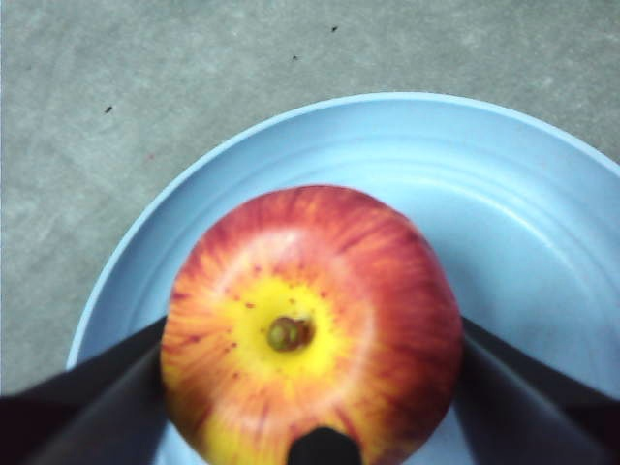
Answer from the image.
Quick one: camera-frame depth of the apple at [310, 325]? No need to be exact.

~8 centimetres

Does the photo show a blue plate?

yep

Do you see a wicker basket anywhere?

nope

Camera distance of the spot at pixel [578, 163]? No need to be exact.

~15 centimetres

